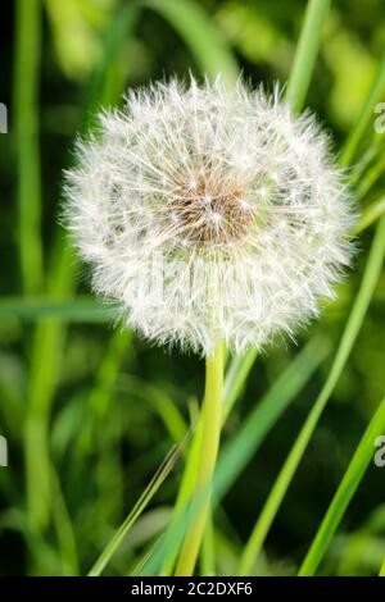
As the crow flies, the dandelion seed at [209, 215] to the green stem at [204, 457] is 1.5 inches.
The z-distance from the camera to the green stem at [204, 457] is 8.4 inches.
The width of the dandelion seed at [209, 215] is 1.9 inches.
